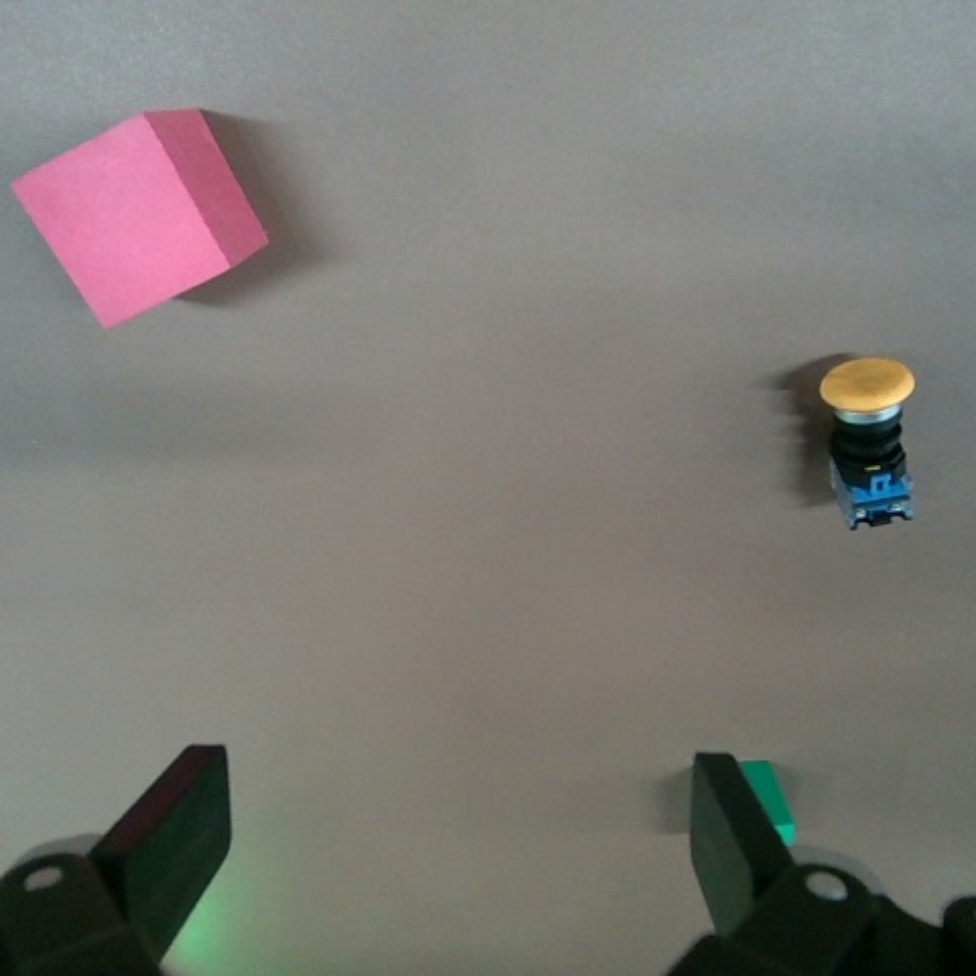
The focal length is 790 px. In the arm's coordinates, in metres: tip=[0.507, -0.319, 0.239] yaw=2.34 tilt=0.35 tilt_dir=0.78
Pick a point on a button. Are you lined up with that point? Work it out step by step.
Button: at (869, 440)
Where the gripper would land: (483, 409)
Error right in the picture ≈ 0.175 m
Error up in the picture ≈ -0.007 m
Picture right, in the arm's axes = (cos(yaw), sin(yaw)) = (cos(2.34), sin(2.34)) = (-0.696, 0.718)
Picture up, in the arm's axes = (-sin(yaw), cos(yaw)) = (-0.718, -0.696)
Move = error right * picture right + error up * picture up = 0.175 * (-0.696, 0.718) + (-0.007) * (-0.718, -0.696) = (-0.117, 0.131) m
Target = tip + move = (0.507, -0.319) + (-0.117, 0.131) = (0.390, -0.188) m
Distance to move = sqrt((-0.117)^2 + 0.131^2) = 0.176 m
Lined up (within 0.02 m)? 0.176 >= 0.02, so no
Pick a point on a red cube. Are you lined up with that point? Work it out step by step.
Red cube: at (141, 214)
Where the gripper would land: (483, 409)
Error right in the picture ≈ -0.121 m
Error up in the picture ≈ 0.101 m
Picture right, in the arm's axes = (cos(yaw), sin(yaw)) = (cos(2.34), sin(2.34)) = (-0.696, 0.718)
Picture up, in the arm's axes = (-sin(yaw), cos(yaw)) = (-0.718, -0.696)
Move = error right * picture right + error up * picture up = -0.121 * (-0.696, 0.718) + 0.101 * (-0.718, -0.696) = (0.012, -0.157) m
Target = tip + move = (0.507, -0.319) + (0.012, -0.157) = (0.519, -0.476) m
Distance to move = sqrt(0.012^2 + (-0.157)^2) = 0.157 m
Lined up (within 0.02 m)? 0.157 >= 0.02, so no
